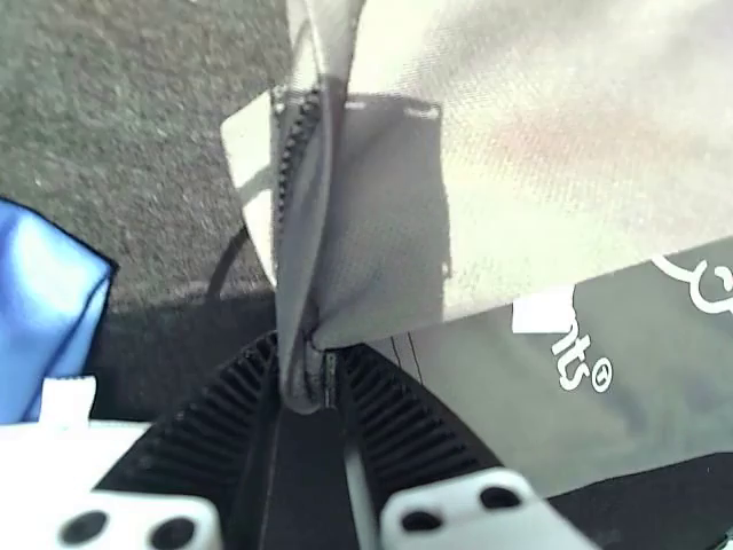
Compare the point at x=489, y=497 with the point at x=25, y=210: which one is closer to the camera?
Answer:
The point at x=489, y=497.
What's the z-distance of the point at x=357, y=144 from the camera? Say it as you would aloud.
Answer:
Five inches.
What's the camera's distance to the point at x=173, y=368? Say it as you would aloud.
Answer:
Seven inches.
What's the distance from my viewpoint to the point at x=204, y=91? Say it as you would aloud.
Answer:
Six inches.
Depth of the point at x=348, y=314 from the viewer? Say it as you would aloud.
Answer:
Five inches.
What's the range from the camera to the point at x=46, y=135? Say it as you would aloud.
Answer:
Six inches.
